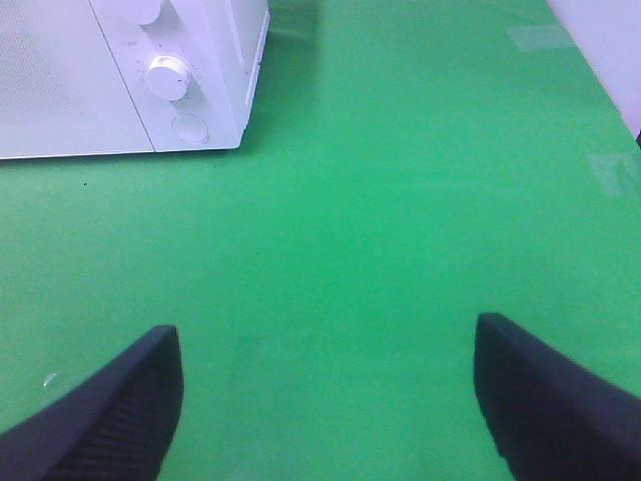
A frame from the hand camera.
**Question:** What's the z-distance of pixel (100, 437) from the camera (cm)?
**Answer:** about 7.9 cm

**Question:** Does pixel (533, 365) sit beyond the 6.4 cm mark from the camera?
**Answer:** yes

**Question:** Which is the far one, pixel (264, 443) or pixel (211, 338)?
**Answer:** pixel (211, 338)

